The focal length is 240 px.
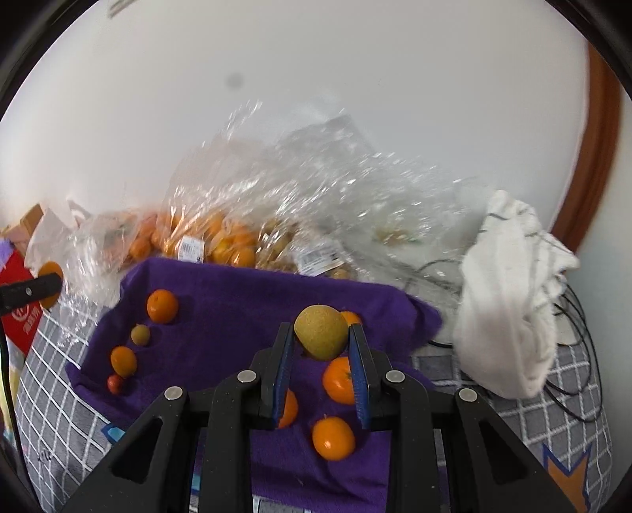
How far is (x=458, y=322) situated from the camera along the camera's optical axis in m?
0.215

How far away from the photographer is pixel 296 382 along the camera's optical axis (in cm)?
20.2

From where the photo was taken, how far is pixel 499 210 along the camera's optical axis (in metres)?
0.294

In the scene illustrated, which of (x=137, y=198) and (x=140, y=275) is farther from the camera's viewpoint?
(x=137, y=198)

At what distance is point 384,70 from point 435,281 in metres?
0.275

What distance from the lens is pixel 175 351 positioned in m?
0.218

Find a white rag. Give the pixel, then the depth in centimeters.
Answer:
[510, 292], 17.1 centimeters

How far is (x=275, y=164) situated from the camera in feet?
0.969

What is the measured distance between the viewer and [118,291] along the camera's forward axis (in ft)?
0.889

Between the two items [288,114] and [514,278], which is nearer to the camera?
[514,278]

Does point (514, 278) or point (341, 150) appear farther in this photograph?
point (341, 150)

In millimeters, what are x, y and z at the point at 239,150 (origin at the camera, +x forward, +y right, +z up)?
(285, -108, 158)

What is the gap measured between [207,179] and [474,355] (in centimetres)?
38.3

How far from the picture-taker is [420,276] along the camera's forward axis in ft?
0.929

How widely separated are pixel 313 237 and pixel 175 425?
0.247 m

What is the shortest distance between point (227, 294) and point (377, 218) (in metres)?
0.204

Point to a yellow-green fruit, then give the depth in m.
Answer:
[321,332], 0.107 m

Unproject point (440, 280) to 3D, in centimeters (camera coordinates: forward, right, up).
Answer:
(27.7, 14.9, -1.5)

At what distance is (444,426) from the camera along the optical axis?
0.205 ft
